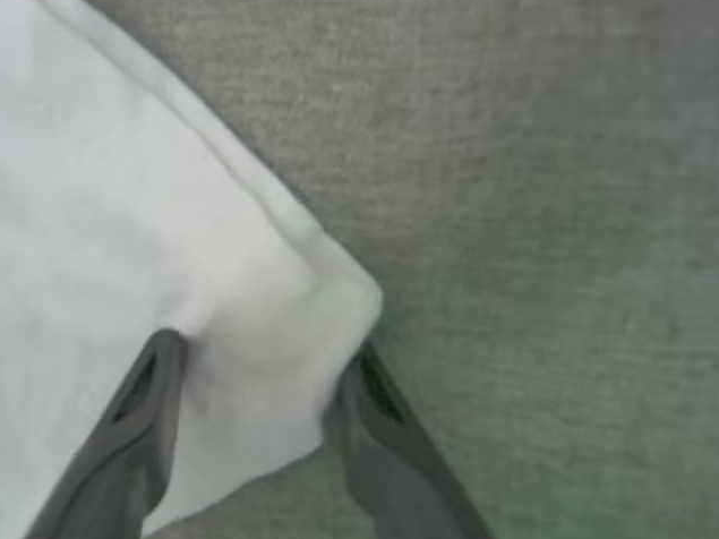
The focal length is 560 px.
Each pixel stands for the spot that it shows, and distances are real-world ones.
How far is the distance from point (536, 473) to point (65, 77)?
106mm

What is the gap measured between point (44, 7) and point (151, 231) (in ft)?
0.14

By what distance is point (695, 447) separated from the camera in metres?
0.09

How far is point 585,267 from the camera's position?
0.09 meters

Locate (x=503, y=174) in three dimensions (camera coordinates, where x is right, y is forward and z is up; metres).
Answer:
(0.021, 0.091, 0.014)

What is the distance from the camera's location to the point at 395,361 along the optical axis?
3.73 inches

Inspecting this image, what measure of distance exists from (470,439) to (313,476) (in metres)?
0.03

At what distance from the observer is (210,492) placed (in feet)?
0.32

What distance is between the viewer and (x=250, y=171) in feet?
0.30

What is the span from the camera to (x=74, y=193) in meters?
0.10

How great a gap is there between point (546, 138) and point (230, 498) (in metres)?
0.08

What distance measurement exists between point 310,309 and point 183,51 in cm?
4.8

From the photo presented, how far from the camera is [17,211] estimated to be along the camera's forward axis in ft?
0.32

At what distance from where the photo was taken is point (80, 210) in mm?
96

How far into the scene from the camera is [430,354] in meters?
0.09

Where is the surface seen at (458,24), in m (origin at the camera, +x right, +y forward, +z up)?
(0.014, 0.089, 0.036)

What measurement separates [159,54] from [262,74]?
0.02m

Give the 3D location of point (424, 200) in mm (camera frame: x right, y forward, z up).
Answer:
(10, 91, 11)
